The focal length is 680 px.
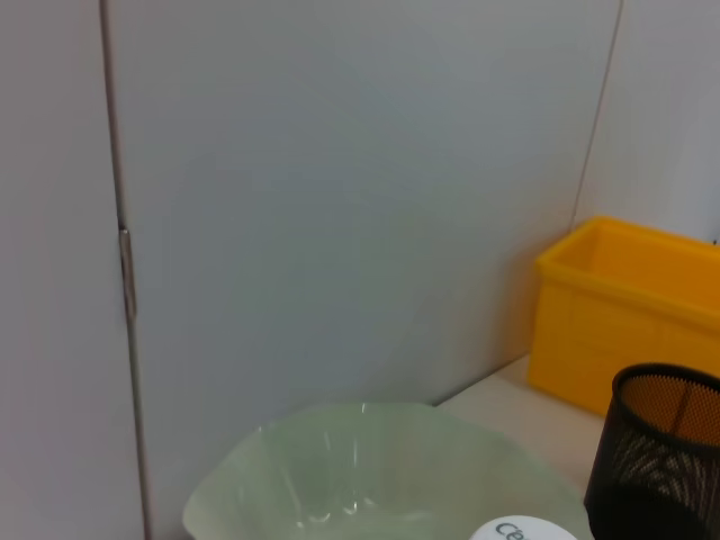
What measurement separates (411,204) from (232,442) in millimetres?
181

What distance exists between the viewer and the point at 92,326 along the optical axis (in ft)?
1.022

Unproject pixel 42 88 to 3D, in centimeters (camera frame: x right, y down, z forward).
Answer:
(-11.6, -6.9, 26.0)

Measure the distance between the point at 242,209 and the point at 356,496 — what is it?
204mm

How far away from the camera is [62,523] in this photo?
13.44 inches

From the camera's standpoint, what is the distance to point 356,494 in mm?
434

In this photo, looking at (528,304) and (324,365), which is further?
(528,304)

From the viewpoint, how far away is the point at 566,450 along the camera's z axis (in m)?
0.506

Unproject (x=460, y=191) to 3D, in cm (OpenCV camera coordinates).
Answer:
(7.3, -5.5, 46.2)

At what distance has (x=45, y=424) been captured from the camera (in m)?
0.314

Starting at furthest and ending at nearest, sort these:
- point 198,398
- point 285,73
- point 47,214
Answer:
point 198,398 > point 285,73 > point 47,214

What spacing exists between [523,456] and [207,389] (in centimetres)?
19.2

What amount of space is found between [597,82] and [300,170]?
0.294 metres

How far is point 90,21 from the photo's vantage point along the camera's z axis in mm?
261

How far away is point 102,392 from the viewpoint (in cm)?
32.8

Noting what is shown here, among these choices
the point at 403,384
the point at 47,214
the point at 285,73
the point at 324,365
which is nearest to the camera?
the point at 47,214

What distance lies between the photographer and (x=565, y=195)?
1.863 ft

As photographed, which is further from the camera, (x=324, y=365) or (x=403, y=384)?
(x=403, y=384)

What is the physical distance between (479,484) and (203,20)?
0.301m

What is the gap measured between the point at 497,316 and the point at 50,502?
14.19 inches

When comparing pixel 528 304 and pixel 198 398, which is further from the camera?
pixel 528 304

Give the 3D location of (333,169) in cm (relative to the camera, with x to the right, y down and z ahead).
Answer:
(-1.0, -5.6, 37.4)

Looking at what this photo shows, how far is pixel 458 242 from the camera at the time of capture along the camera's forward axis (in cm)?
48.3
